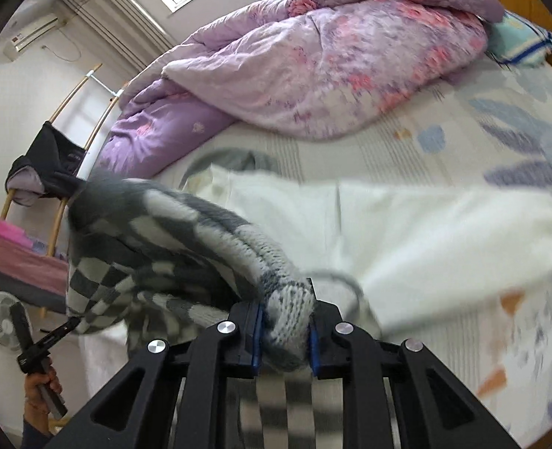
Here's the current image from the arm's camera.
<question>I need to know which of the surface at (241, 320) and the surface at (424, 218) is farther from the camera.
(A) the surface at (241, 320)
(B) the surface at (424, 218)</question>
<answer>(B) the surface at (424, 218)</answer>
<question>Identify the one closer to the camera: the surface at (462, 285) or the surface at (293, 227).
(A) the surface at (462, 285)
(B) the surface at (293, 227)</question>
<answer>(A) the surface at (462, 285)</answer>
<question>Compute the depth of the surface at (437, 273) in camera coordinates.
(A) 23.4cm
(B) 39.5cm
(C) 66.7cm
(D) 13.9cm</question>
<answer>(A) 23.4cm</answer>
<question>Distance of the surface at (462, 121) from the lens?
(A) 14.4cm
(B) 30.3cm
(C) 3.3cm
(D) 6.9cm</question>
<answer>(B) 30.3cm</answer>
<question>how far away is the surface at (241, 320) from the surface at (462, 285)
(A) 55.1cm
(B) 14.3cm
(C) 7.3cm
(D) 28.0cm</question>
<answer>(D) 28.0cm</answer>
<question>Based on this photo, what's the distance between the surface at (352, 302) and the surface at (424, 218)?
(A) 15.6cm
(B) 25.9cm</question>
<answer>(A) 15.6cm</answer>
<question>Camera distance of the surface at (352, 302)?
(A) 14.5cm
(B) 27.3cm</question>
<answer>(B) 27.3cm</answer>
